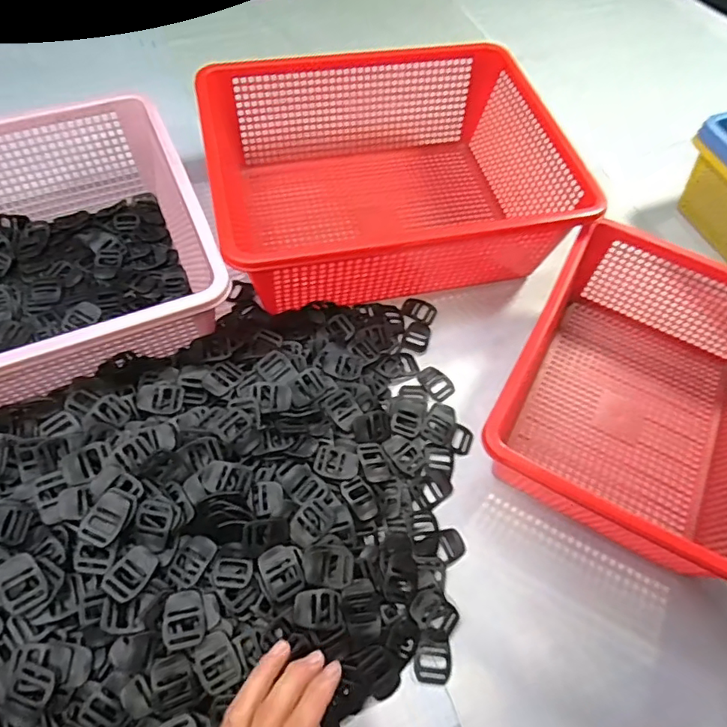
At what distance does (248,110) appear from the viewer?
25.79 inches

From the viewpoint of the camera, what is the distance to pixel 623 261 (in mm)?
565

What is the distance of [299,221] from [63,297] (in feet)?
0.928

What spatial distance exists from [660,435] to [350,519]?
33.2cm

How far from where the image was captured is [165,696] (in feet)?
1.240

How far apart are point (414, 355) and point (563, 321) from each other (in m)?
0.177

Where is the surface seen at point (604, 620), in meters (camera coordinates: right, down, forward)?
(0.205, 0.218, 0.452)

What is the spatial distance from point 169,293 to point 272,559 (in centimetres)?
31.9

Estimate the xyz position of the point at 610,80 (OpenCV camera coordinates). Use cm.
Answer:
(40.0, -45.9, 86.1)

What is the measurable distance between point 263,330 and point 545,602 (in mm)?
363

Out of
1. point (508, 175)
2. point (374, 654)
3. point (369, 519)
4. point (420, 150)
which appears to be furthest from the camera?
point (420, 150)

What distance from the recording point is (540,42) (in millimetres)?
927

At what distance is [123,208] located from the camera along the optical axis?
63.9 cm

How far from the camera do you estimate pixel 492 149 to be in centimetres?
70.3

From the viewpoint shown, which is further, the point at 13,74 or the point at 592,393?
the point at 13,74

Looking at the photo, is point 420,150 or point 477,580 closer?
point 477,580

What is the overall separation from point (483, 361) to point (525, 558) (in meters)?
0.204

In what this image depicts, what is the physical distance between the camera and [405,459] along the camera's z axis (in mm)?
506

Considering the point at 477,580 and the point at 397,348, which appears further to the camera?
the point at 397,348

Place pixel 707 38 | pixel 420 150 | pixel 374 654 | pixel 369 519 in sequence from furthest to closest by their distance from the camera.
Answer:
1. pixel 707 38
2. pixel 420 150
3. pixel 369 519
4. pixel 374 654

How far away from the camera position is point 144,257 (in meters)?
0.606

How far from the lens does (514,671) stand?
1.407 feet

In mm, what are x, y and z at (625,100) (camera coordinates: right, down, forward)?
(398, -399, 807)
